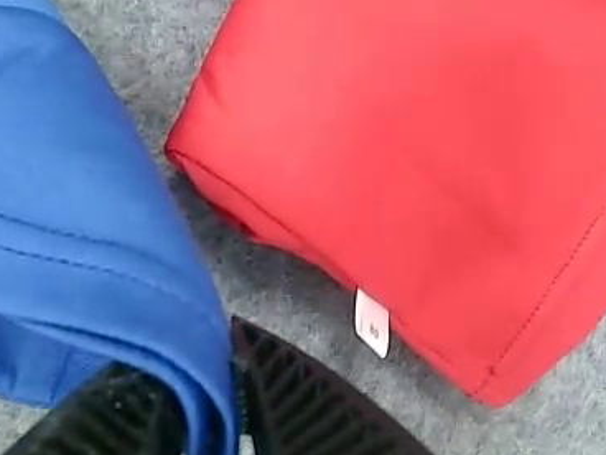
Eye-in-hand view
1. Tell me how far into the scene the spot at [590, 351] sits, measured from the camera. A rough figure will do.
0.29 m
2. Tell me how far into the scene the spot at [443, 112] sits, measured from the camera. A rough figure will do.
0.22 m
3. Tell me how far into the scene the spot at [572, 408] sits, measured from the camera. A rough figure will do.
0.29 m
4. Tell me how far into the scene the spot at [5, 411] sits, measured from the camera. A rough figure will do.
0.20 m
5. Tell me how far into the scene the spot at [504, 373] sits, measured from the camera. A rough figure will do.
0.25 m
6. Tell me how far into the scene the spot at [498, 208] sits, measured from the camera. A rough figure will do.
0.23 m
